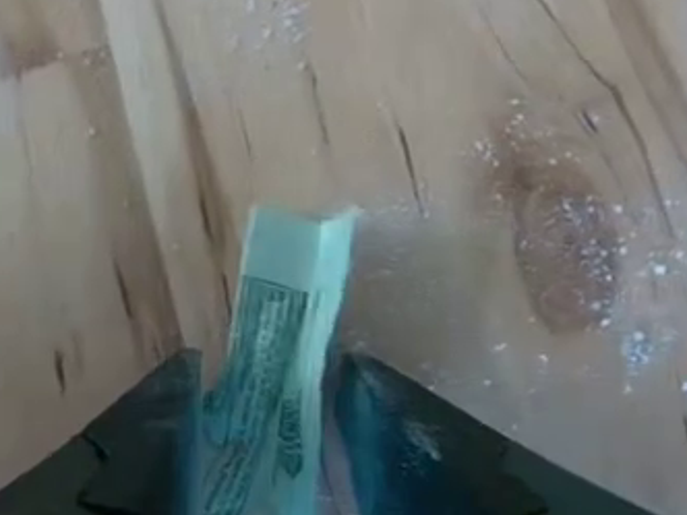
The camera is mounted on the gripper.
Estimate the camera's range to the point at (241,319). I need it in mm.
106 mm.
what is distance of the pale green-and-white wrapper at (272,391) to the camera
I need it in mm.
107 mm.
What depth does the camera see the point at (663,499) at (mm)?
100 mm.
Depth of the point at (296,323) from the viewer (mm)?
108 mm.
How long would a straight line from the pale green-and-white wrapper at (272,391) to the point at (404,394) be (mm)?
26 mm.
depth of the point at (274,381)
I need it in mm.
108 mm.
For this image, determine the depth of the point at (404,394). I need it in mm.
90 mm.
